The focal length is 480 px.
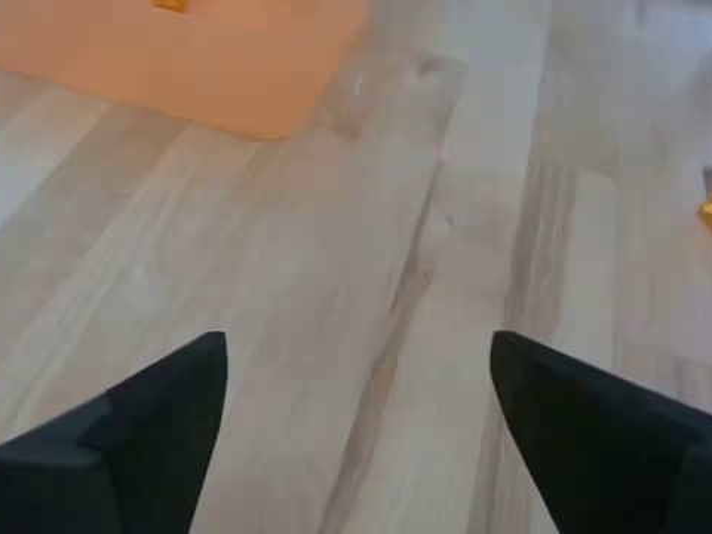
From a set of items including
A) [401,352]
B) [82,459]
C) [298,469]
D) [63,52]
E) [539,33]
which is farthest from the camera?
[539,33]

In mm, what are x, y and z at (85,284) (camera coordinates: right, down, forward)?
(-120, 8, 202)

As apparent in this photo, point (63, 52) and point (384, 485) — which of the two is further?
point (63, 52)

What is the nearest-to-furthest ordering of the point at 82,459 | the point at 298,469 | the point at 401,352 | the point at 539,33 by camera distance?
the point at 82,459, the point at 298,469, the point at 401,352, the point at 539,33

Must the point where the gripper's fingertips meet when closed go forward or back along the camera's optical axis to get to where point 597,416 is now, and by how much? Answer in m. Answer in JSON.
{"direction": "back", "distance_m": 0.035}

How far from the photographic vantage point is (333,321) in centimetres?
20.5

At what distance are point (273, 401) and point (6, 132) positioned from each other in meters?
0.217

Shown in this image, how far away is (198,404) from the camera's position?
0.280 feet

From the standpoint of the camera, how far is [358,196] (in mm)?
247

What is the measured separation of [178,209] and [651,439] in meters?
0.215

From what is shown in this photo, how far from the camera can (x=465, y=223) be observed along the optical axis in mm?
244

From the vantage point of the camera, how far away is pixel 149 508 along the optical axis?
0.221ft

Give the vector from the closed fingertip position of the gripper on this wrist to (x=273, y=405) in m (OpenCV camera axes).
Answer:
(-0.033, 0.033, 0.072)

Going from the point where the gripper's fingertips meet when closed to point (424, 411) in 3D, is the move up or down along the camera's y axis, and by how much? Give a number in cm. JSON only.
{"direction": "down", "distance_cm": 3.6}

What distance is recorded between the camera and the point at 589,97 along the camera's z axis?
31.5 centimetres

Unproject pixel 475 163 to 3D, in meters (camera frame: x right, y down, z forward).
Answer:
(0.065, -0.056, 0.269)

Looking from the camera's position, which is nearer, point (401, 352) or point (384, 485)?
point (384, 485)

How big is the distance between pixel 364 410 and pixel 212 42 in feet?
0.588

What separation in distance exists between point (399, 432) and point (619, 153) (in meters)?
0.212

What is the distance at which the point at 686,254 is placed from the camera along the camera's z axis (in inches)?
9.69

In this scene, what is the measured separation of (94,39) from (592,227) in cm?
27.4

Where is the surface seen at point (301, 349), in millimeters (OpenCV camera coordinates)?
(-23, 34, 196)

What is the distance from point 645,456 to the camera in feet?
0.217

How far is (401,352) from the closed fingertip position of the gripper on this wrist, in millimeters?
93

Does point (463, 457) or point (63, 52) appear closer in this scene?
point (463, 457)

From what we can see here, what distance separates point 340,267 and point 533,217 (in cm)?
10.4

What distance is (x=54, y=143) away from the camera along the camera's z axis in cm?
25.0
